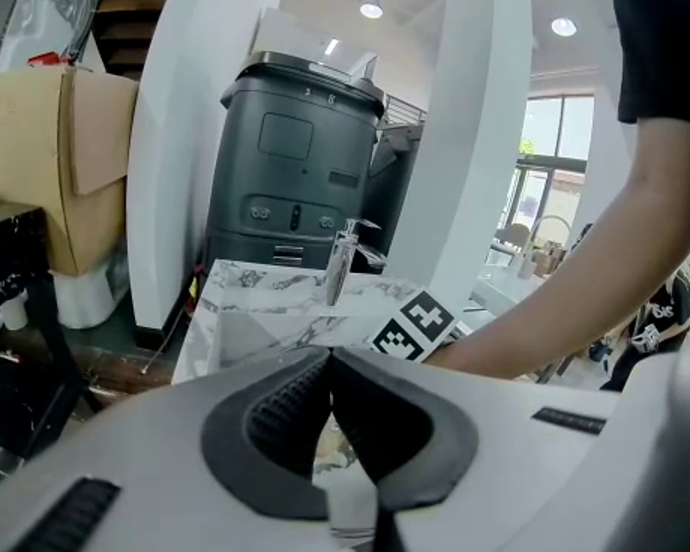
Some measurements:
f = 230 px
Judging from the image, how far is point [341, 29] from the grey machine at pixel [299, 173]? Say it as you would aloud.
Five hundred fifty-seven centimetres
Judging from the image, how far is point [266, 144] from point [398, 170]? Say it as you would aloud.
Sixty-four centimetres
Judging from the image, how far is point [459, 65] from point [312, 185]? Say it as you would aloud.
Sixty centimetres
